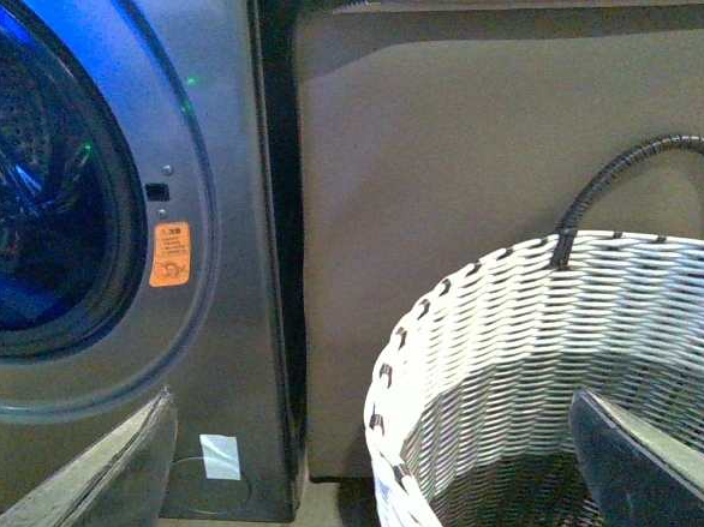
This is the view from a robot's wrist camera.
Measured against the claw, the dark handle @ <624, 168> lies right.
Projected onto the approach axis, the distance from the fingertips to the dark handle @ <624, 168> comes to 27.5 centimeters.
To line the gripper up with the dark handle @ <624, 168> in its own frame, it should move 21.3 centimeters right and 2.6 centimeters down.
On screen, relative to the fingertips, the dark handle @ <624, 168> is higher.
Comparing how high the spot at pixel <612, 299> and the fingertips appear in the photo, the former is higher.
